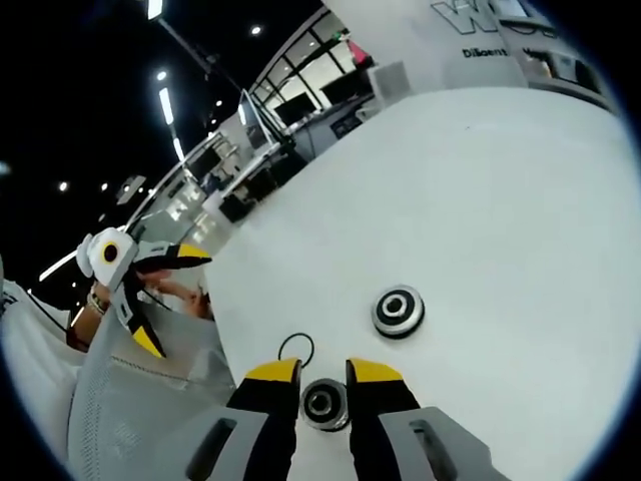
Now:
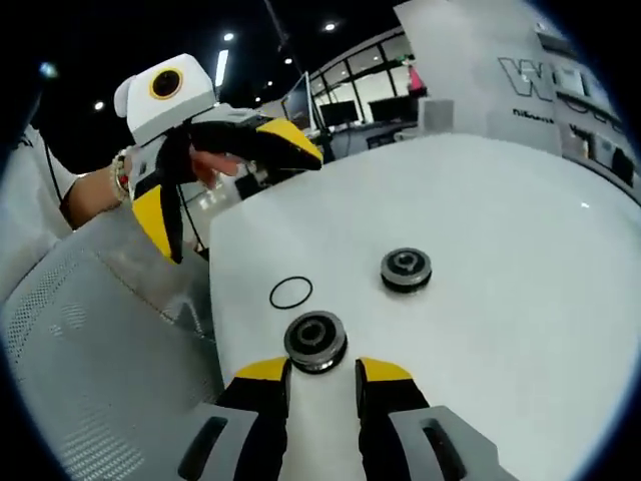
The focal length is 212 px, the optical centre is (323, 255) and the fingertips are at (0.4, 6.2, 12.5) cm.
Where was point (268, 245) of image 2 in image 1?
[264, 295]
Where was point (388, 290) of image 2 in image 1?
[385, 338]
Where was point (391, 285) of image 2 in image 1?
[387, 335]
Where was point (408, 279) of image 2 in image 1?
[402, 325]
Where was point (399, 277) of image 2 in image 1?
[393, 326]
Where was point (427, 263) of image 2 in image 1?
[417, 300]
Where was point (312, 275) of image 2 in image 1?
[311, 330]
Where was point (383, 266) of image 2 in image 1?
[374, 316]
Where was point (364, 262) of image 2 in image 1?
[355, 304]
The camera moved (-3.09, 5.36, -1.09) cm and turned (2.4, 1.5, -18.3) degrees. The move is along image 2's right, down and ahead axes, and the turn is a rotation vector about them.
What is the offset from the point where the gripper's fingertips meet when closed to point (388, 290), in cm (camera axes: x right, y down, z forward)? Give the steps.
In image 1: (385, 338)
Lens distortion: too large to triangulate
Depth by eye ≈ 16.7 cm
Right of the camera ≈ 5.3 cm
Down from the camera ≈ 2.8 cm
Offset = (right, down, depth) - fingertips = (5.3, 2.8, 16.7) - (0.4, 6.2, 12.5) = (4.9, -3.4, 4.2) cm
Would the fingertips close on that exact spot? no
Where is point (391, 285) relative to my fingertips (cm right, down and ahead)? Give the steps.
In image 1: (387, 335)
Lens distortion: too large to triangulate
Depth by eye ≈ 15.7 cm
Right of the camera ≈ 5.3 cm
Down from the camera ≈ 2.3 cm
Offset = (right, down, depth) - fingertips = (5.3, 2.3, 15.7) - (0.4, 6.2, 12.5) = (4.9, -3.9, 3.2) cm
Would the fingertips close on that exact spot? no
